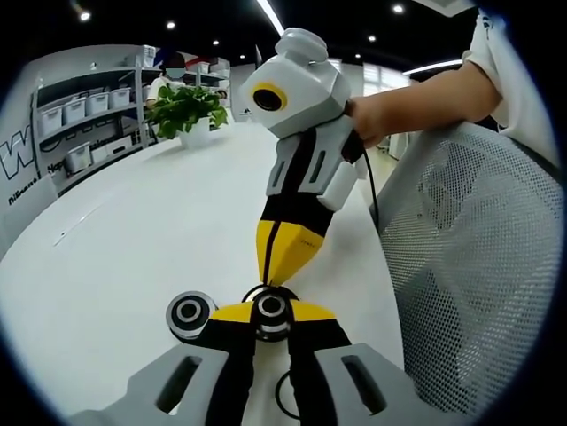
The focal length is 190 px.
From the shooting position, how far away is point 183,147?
2.379ft

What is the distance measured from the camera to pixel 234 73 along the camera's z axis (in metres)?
4.33

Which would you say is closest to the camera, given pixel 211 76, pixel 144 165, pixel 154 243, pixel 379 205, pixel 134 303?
pixel 134 303

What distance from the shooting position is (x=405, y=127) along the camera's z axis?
16.4cm

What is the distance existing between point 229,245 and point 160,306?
0.339 feet

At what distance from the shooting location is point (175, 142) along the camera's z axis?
931mm

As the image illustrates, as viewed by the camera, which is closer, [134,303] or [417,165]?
[134,303]

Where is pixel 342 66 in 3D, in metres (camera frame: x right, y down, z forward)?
(1.861, -4.472, 4.004)

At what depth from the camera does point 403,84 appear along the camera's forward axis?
3.76 metres

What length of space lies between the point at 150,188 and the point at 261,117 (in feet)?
1.17

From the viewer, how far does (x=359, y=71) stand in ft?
13.05

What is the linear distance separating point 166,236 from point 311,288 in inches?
7.61

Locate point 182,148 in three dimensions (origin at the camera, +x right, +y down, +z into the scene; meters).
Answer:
(-0.443, -0.308, 0.728)

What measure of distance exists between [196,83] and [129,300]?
12.822ft

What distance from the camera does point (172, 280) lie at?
0.521 feet

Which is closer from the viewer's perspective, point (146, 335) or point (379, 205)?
point (146, 335)

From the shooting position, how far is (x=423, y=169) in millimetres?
195

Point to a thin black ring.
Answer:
[254, 291]
